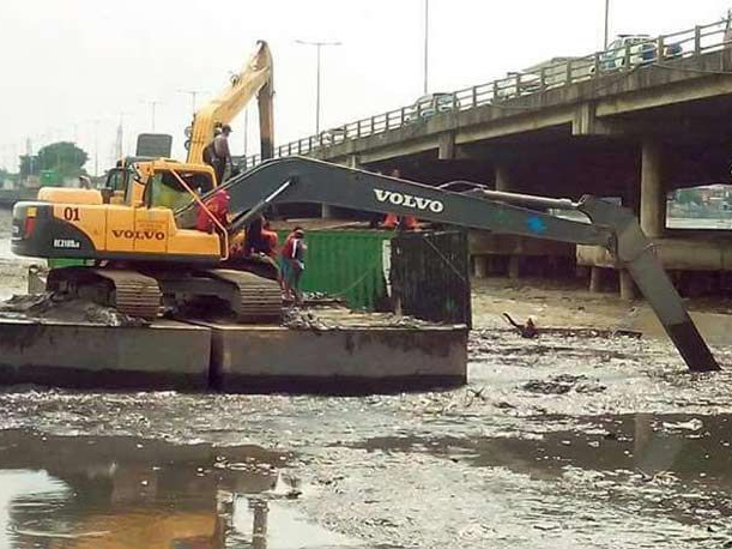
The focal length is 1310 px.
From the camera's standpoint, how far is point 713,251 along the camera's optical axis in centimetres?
3371

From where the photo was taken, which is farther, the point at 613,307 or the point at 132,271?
the point at 613,307

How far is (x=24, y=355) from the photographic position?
15.5m

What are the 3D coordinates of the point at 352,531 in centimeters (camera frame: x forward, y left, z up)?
(938, 9, -184)

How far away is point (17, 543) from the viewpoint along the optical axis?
8737 mm

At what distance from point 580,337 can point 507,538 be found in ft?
54.4

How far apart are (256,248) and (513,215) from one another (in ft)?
12.1

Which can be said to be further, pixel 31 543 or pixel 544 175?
pixel 544 175

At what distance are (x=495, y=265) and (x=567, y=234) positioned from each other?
2963 centimetres

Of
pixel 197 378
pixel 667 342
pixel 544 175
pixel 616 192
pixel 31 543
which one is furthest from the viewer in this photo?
pixel 616 192

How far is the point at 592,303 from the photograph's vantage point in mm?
34264

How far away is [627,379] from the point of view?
62.1 feet

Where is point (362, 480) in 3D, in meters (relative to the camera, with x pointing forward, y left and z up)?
(11.34, 0.03, -1.78)

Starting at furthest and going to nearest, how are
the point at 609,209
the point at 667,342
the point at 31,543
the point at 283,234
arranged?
the point at 283,234 > the point at 667,342 > the point at 609,209 > the point at 31,543

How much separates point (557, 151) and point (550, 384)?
31811 mm

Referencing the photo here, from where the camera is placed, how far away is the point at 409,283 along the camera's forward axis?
2370 cm

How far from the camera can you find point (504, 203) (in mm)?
18739

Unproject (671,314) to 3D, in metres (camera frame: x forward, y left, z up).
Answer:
(18.96, -4.41, -0.58)

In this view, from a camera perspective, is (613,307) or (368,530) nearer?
(368,530)

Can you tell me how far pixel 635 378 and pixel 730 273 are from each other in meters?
18.9

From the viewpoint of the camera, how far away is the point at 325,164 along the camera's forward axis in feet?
56.6

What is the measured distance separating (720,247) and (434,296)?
44.1 feet

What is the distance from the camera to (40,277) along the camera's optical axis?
25142 millimetres
